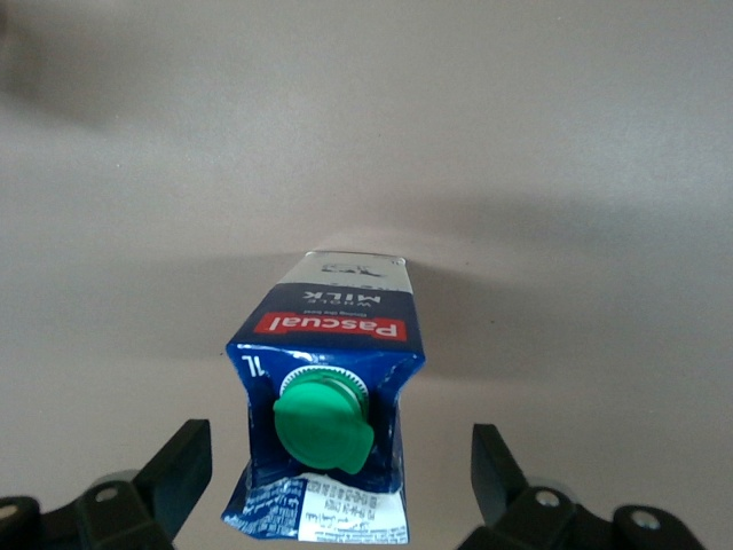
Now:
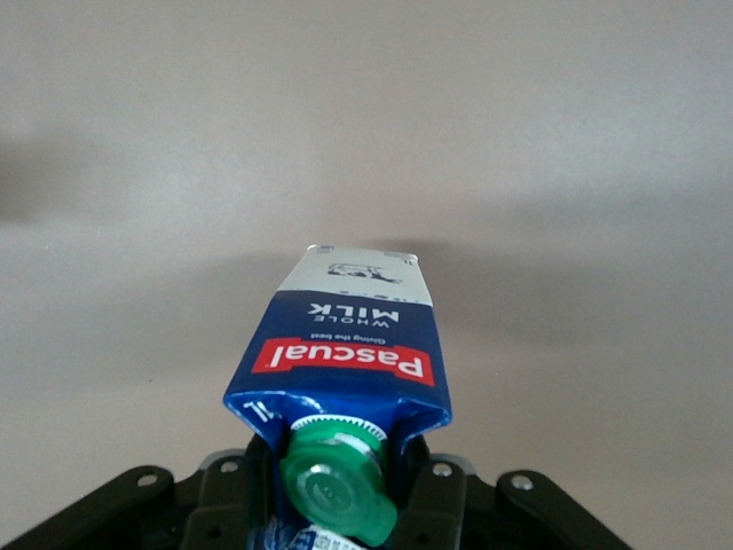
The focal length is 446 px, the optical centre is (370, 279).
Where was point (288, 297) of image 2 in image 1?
moved
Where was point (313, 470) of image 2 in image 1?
moved
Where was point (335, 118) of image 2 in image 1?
[526, 57]
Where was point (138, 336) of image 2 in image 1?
[214, 297]
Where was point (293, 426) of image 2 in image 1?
moved
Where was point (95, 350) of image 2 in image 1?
[158, 305]
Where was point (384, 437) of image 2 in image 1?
moved
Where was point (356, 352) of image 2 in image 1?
moved
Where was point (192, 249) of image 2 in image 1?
[305, 198]
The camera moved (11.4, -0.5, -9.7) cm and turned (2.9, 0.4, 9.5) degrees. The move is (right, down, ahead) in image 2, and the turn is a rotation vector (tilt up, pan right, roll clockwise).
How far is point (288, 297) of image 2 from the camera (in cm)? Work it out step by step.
Same point in image 1: it moved, so can't triangulate
Depth ≈ 17.0 cm
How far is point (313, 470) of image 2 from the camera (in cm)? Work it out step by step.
Same point in image 1: it moved, so can't triangulate
Depth ≈ 11.8 cm
